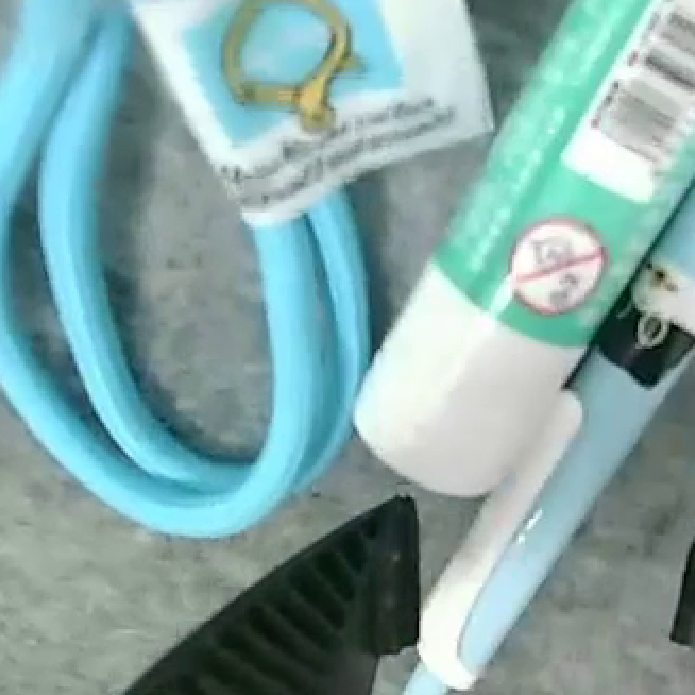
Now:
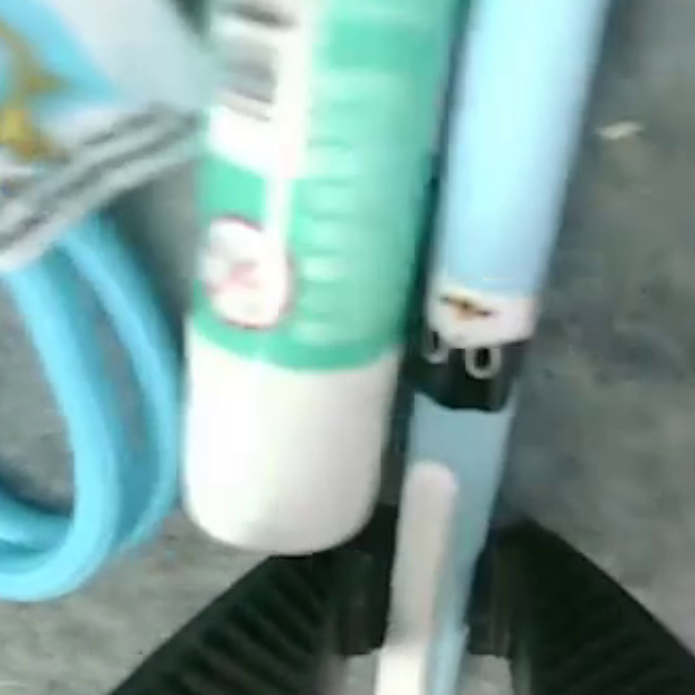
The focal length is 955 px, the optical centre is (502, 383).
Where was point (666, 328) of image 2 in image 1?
out of view
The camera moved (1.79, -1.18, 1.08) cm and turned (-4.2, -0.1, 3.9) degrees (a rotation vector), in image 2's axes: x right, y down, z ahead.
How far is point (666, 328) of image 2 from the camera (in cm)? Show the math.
Same point in image 1: out of view, so can't triangulate
Depth by eye: about 10.2 cm
